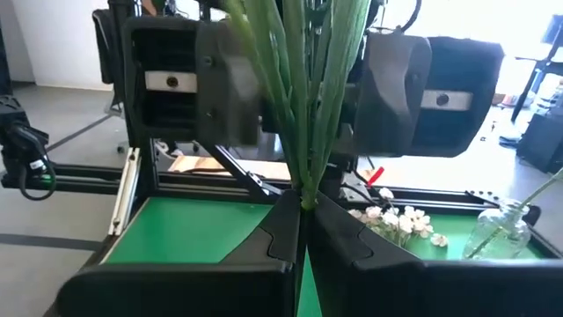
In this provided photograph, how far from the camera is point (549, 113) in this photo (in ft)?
9.573

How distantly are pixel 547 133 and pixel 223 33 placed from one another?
3.820 m

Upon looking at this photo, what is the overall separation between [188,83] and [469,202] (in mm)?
676

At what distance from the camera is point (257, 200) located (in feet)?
1.876

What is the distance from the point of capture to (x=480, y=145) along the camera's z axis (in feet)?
11.057

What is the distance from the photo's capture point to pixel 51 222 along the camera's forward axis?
482 millimetres

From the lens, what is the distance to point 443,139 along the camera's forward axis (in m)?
0.158

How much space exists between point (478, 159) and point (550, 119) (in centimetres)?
74.4

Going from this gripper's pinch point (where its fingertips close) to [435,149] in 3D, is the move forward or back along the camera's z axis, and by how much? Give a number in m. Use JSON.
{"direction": "forward", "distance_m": 0.051}

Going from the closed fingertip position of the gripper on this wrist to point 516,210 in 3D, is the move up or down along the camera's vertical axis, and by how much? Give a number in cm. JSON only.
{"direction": "down", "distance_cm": 5.8}

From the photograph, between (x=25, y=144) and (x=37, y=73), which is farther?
(x=37, y=73)

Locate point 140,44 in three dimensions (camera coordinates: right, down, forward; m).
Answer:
(-0.070, -0.056, 0.143)

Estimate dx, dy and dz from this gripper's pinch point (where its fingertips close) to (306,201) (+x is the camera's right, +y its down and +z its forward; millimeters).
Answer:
(-2, -4, -15)

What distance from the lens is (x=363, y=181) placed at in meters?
0.612

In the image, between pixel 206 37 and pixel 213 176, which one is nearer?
pixel 206 37

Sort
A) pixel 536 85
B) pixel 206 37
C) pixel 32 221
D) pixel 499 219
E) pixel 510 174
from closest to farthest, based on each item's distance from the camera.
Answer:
1. pixel 206 37
2. pixel 499 219
3. pixel 32 221
4. pixel 510 174
5. pixel 536 85

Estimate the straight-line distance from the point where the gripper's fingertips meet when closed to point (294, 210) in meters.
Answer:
0.025

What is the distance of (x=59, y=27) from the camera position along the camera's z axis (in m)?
3.457

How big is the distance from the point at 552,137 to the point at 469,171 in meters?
0.926

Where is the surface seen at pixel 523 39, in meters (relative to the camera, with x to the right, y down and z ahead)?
(2.931, -1.398, 3.390)

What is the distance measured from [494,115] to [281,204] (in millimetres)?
5073

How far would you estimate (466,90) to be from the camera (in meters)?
0.146

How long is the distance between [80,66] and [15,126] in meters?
3.993

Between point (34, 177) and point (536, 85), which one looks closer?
point (34, 177)

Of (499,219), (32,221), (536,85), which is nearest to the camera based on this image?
(499,219)

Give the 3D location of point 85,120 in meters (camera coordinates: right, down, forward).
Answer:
(-2.144, -0.396, 3.135)

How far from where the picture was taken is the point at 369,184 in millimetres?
602
